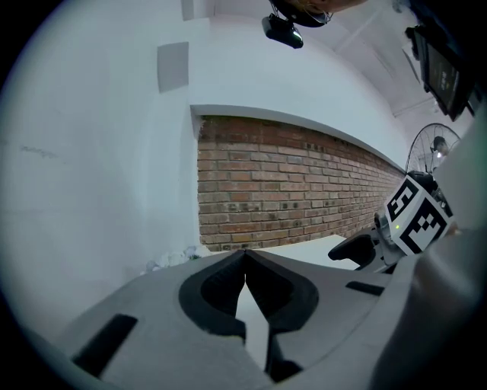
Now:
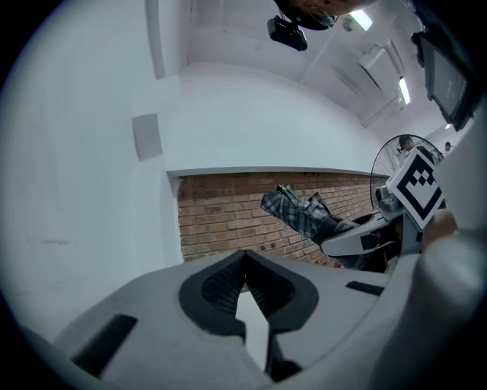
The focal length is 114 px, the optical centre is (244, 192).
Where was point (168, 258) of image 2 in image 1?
[184, 201]
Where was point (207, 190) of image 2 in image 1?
[232, 135]
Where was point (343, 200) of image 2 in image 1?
[365, 179]
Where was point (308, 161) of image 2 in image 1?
[342, 126]
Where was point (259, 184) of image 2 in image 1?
[289, 138]
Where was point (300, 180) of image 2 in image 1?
[330, 144]
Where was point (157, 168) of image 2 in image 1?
[181, 99]
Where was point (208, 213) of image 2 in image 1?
[232, 159]
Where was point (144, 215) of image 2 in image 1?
[161, 148]
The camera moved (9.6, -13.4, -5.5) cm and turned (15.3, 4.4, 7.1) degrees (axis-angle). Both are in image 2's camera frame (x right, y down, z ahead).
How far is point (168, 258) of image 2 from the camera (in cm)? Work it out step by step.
In image 1: (184, 201)
Lens distortion: too large to triangulate
Depth: about 44.7 cm
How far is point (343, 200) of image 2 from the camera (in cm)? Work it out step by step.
In image 1: (365, 179)
Lens distortion: too large to triangulate
Depth: about 103.9 cm
